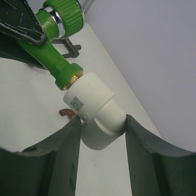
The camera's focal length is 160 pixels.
1. Estimate the camera's range to the elbow at (96, 112).
Roughly 0.128 m
2. Estimate the camera's range to the spot at pixel (87, 94).
Roughly 0.127 m
3. Estimate the camera's range to the spot at pixel (66, 101).
Roughly 0.135 m
4. Estimate the camera's range to the spot at pixel (6, 26).
Roughly 0.122 m
